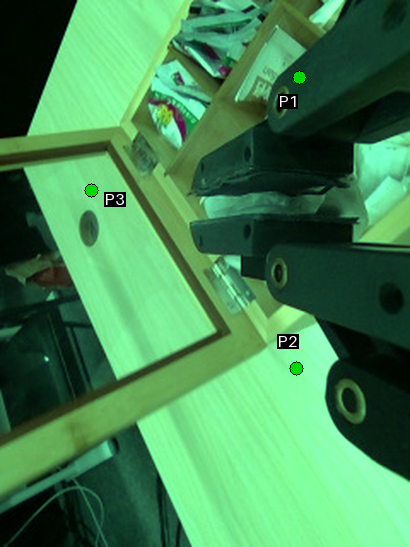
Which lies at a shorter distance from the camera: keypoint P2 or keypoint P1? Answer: keypoint P1
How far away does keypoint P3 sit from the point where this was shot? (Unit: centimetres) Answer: 28.6
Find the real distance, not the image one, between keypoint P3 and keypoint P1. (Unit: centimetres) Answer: 24.7
